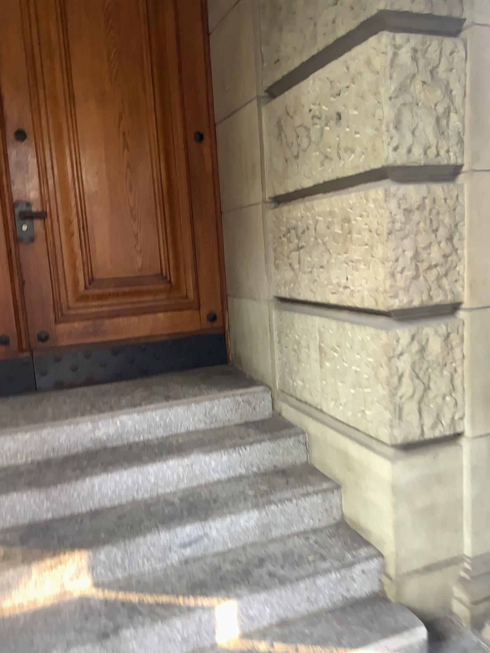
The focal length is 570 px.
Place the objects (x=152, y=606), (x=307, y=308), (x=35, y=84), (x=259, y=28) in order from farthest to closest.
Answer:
1. (x=35, y=84)
2. (x=259, y=28)
3. (x=307, y=308)
4. (x=152, y=606)

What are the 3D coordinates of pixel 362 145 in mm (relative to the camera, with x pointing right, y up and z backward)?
(435, 667, -2079)

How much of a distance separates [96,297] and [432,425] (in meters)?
2.02

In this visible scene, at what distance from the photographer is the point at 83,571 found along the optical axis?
7.07 ft

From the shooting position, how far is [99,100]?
3177 mm

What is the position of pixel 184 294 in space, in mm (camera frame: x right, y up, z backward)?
(-372, 196, -3492)

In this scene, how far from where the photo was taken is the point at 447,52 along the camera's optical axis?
2.02 meters

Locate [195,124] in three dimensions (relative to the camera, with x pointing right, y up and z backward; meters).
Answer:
(-0.30, 1.21, -3.37)

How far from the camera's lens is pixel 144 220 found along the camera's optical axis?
132 inches

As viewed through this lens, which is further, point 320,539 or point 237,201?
point 237,201

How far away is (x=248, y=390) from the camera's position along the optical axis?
3038mm

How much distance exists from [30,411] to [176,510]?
972 mm

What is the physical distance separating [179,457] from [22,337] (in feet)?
3.96

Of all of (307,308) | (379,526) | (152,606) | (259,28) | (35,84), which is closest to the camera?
(152,606)

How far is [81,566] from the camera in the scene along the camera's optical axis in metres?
2.16

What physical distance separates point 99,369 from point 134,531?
1.27m

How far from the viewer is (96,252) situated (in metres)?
3.27

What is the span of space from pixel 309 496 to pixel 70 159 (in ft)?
7.24

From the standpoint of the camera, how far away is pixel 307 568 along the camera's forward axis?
85.8 inches

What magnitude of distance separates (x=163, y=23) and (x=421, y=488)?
9.35ft

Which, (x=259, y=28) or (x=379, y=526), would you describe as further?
(x=259, y=28)

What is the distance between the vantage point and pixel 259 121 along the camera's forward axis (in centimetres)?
283

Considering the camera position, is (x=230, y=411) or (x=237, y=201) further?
(x=237, y=201)
